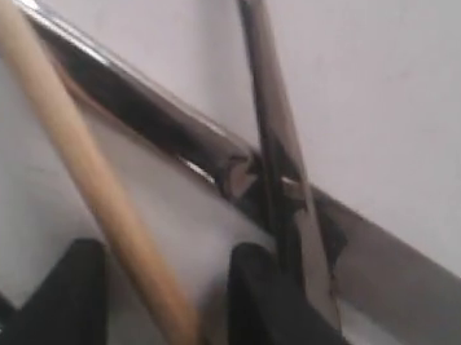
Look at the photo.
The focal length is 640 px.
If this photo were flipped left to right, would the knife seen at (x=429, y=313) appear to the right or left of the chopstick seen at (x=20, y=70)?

left

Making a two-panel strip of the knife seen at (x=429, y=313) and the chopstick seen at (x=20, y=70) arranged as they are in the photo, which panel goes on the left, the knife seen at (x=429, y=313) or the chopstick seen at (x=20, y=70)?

the chopstick

